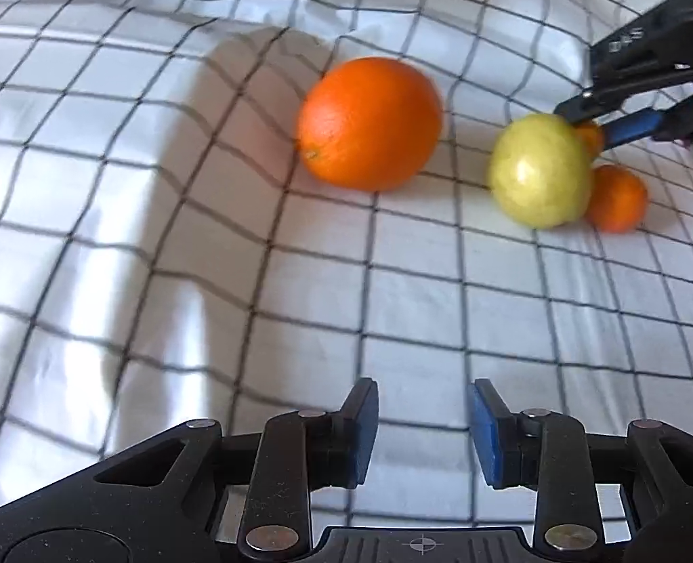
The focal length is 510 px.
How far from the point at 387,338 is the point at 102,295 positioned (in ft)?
0.398

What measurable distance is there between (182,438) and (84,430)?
0.098 m

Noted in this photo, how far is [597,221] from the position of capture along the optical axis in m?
0.287

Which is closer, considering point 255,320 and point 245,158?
point 255,320

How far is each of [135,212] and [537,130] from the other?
20.3 cm

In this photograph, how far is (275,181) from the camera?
261mm

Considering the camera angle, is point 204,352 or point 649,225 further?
point 649,225

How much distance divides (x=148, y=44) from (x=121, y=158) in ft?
0.279

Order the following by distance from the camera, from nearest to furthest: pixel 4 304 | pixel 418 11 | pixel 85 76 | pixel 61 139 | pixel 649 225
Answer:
pixel 4 304 → pixel 61 139 → pixel 85 76 → pixel 649 225 → pixel 418 11

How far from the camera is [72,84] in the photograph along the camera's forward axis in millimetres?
226

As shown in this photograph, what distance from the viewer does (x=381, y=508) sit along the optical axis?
173mm

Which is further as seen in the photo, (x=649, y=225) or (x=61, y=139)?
(x=649, y=225)

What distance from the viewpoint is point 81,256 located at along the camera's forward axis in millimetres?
189

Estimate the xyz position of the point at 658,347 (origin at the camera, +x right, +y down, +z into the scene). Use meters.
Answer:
(0.172, 0.038, 0.244)

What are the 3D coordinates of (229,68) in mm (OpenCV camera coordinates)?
(-67, -115, 257)

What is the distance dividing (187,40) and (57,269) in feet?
0.482

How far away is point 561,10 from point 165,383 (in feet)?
1.254

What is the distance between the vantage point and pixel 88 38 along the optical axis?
24.2 centimetres

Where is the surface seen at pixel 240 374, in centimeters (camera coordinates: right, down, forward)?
(-4.1, 3.6, 19.1)

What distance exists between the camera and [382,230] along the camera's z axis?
260 mm

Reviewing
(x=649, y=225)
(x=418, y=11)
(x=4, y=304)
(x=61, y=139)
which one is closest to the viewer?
(x=4, y=304)

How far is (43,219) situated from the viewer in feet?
0.640

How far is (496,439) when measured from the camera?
102 mm
